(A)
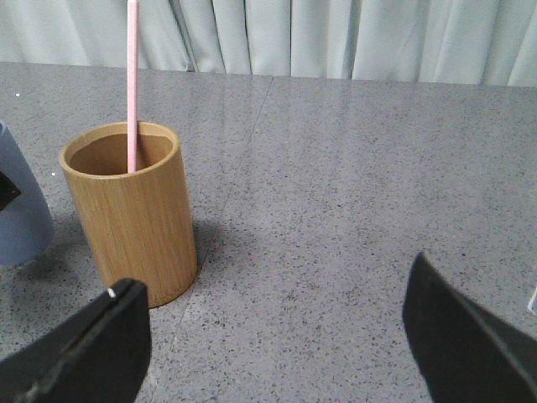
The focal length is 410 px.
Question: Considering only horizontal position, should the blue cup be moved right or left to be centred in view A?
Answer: right

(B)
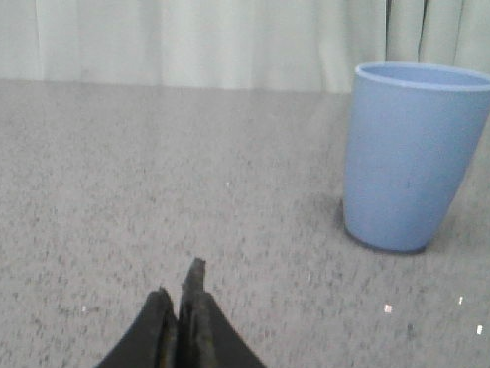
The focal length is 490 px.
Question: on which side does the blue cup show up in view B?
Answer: right

